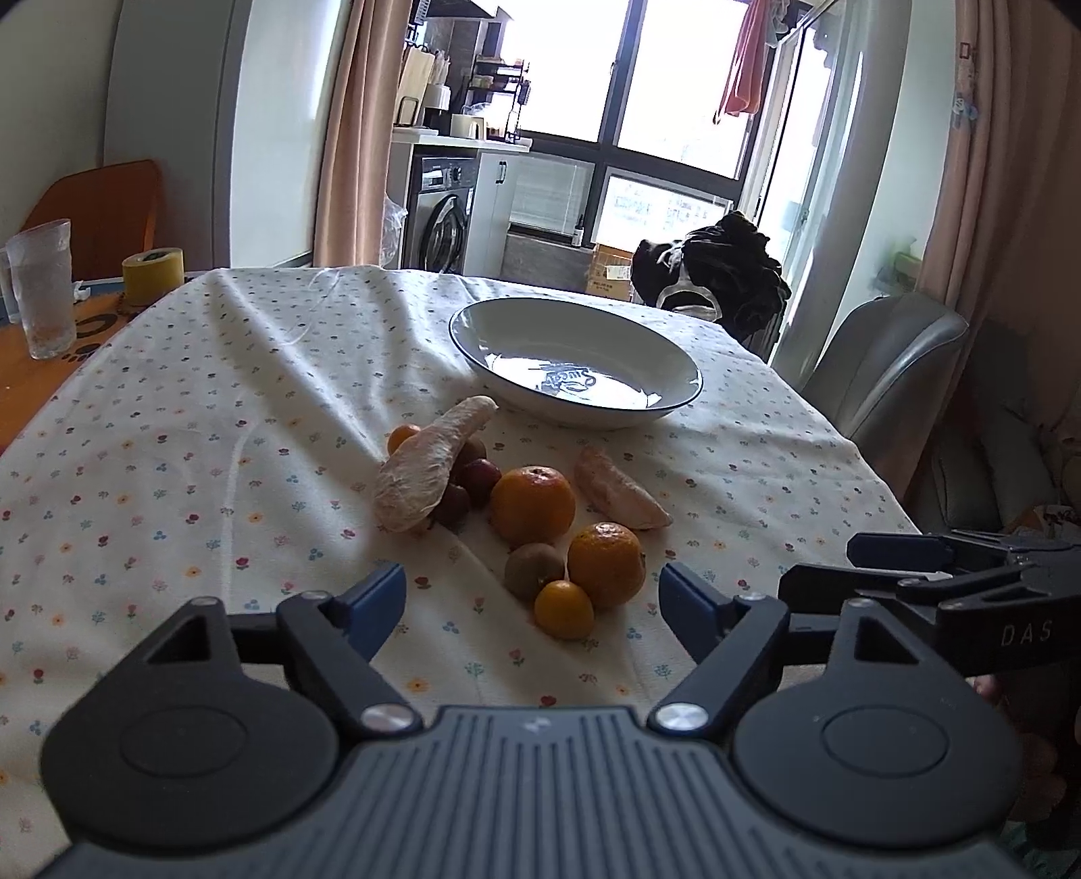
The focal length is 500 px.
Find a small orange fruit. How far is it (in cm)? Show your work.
Pixel: (606, 560)
Endpoints: (580, 532), (636, 594)
Apparent size = √((636 - 580)² + (594 - 532)²) = 84 px
Actual size ≈ 3.9 cm
Depth = focal length × actual size / apparent size = 500 × 3.9 / 84 = 23.2 cm
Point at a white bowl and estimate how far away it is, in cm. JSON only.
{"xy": [572, 364], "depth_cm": 43.5}
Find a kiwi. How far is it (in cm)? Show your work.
Pixel: (534, 566)
Endpoints: (508, 590), (554, 549)
Apparent size = √((554 - 508)² + (590 - 549)²) = 62 px
Actual size ≈ 2.8 cm
Depth = focal length × actual size / apparent size = 500 × 2.8 / 62 = 22.6 cm
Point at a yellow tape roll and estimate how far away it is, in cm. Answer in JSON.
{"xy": [155, 272], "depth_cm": 41.5}
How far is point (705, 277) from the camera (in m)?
1.24
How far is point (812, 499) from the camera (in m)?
0.34
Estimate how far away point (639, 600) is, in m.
0.24
